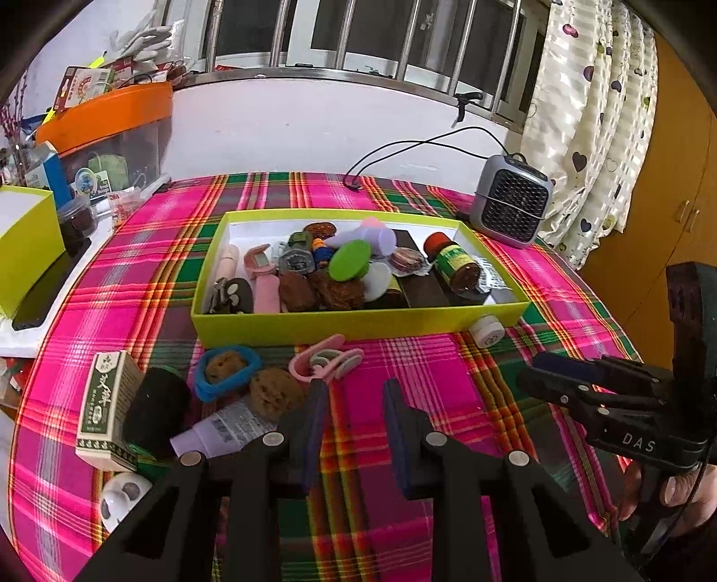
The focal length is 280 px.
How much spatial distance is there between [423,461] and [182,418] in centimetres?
12.7

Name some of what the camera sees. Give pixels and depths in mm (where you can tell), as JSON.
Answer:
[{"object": "brown cookie", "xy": [274, 392], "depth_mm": 135}, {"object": "yellow-green tray", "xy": [359, 323], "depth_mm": 185}, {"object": "green box", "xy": [105, 403]}, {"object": "grey fan heater", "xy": [513, 208], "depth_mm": 339}, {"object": "lilac tube", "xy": [220, 432], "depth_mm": 120}, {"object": "white jar", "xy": [487, 330], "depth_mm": 201}]

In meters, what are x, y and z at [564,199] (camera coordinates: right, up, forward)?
(0.623, 0.341, 0.588)

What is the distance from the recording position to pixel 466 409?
17.3cm

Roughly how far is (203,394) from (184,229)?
0.253 metres

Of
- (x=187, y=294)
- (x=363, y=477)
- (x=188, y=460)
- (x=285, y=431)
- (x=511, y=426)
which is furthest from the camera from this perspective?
(x=187, y=294)

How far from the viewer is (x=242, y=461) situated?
0.219 ft

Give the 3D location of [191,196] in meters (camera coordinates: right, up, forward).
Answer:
(-0.264, 0.190, 0.355)

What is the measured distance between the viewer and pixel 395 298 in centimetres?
19.6

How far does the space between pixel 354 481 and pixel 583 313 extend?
37.3cm

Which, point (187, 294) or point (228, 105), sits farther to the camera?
point (228, 105)

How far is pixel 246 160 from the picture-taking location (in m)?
0.509

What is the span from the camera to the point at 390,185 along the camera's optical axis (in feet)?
1.572

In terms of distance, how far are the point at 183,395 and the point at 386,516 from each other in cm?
13.0

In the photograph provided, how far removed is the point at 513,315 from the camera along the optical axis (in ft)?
0.747

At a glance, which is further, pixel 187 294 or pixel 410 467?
pixel 187 294

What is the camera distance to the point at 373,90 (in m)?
0.454

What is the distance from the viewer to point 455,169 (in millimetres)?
629
